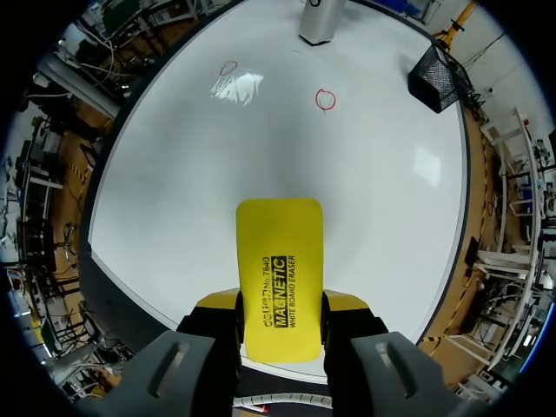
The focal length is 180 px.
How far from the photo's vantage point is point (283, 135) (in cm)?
19.6

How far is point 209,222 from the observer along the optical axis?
0.191m

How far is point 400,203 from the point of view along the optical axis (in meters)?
0.189

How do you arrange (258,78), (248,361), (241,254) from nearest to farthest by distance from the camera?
1. (241,254)
2. (248,361)
3. (258,78)

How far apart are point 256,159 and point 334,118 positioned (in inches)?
4.25

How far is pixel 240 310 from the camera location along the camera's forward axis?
84 mm

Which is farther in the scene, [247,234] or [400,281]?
[400,281]

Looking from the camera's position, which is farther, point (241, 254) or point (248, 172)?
point (248, 172)

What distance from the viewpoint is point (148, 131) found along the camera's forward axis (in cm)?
20.1

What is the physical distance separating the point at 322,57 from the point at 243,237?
0.289m

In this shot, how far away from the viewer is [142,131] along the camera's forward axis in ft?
0.661

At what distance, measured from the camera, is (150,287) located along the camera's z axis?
7.35 inches

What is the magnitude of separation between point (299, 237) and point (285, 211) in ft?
0.052

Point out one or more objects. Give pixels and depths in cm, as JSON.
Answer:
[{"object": "eraser", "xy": [279, 276], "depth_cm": 9.2}]

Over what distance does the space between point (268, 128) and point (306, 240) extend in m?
0.154

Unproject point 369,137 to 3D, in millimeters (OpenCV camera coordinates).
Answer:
(107, -92, 194)

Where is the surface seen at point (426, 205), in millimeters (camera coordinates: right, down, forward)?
(192, -10, 188)

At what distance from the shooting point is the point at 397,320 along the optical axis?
17.9 centimetres
